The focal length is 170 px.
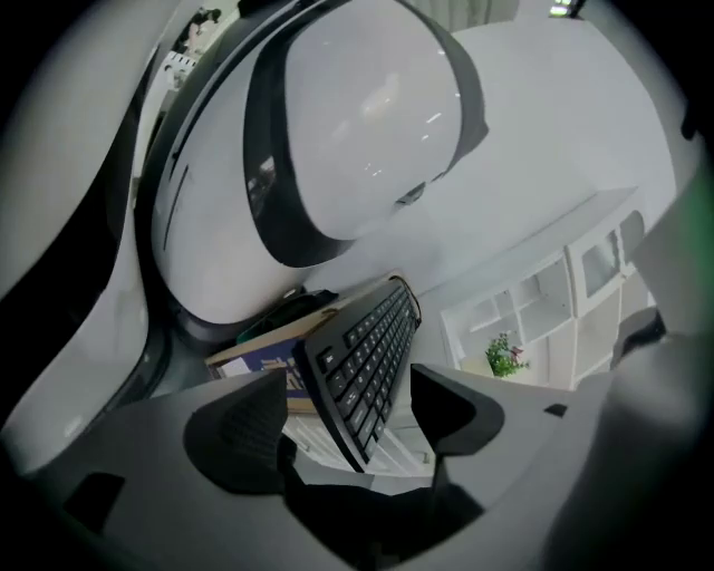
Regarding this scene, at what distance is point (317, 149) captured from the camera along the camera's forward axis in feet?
0.57

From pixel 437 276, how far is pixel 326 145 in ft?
2.33

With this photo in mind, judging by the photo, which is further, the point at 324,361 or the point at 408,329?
the point at 408,329

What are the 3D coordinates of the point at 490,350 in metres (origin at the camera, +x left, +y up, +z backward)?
(-0.360, -0.176, -0.363)

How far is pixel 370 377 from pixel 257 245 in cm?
24.8

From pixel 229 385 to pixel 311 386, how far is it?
0.176 feet

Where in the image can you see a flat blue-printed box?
(262,359)

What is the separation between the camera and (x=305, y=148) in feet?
0.56

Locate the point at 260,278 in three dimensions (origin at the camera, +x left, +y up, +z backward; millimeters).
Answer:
(180, 13, -295)

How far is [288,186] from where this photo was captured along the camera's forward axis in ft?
0.64

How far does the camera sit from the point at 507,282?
44.4 centimetres

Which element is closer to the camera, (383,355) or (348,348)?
(348,348)

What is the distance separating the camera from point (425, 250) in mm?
722

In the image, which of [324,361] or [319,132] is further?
[319,132]

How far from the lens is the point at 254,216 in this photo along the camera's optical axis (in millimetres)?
212

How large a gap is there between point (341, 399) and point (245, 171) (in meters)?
0.28

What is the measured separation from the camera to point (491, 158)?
0.49 metres

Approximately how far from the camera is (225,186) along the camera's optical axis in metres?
0.18

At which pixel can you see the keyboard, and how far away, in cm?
(368, 352), 16.1 cm
